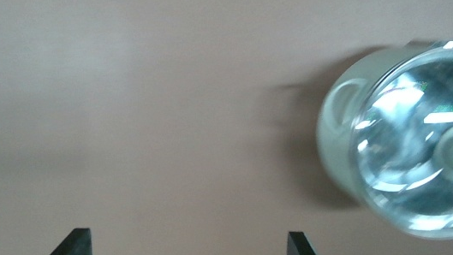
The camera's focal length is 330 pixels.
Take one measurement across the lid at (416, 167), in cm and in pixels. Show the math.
Actual size ≈ 23.2 cm
Edge pixels: (416, 56), (416, 234)
Apparent size = 234 - 56 = 178 px
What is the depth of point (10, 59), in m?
0.517
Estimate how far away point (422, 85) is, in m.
0.479
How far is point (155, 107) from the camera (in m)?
0.530
